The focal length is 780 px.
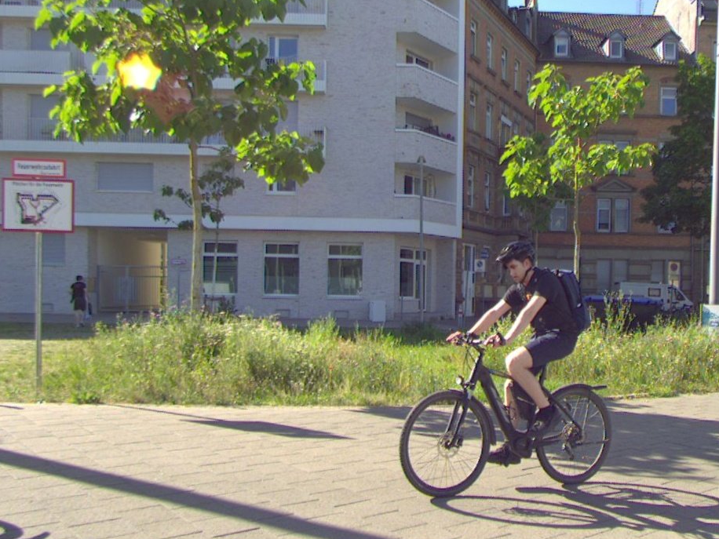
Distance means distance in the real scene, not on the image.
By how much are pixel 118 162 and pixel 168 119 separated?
2660 centimetres

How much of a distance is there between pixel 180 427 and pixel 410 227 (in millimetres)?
27354

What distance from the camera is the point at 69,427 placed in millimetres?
7079

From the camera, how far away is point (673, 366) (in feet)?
36.7

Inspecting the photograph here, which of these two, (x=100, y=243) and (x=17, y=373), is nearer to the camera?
(x=17, y=373)

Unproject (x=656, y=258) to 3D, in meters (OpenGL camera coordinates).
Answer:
(19.09, 0.72, -48.72)

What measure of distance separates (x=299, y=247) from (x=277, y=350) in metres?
25.2

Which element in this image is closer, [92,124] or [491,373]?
[491,373]

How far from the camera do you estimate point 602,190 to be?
48.8m

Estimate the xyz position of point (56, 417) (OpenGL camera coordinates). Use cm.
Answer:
(-283, -135, -755)

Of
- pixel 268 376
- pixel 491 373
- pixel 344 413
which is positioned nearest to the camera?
pixel 491 373

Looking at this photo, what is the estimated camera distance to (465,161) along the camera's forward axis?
126ft

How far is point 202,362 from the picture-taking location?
32.5 feet

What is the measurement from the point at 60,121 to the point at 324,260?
23628 mm

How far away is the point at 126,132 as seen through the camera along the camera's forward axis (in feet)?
33.9

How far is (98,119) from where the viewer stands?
1123 centimetres

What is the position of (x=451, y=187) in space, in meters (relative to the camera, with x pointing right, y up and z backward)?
(4.43, 3.77, -37.16)

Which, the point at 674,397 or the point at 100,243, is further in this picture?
the point at 100,243

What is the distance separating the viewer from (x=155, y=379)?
31.9 ft

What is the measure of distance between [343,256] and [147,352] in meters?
25.8

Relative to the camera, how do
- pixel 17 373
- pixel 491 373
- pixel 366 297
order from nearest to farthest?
pixel 491 373
pixel 17 373
pixel 366 297

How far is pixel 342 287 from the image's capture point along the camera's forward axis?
35.1 metres

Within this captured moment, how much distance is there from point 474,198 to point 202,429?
3386cm
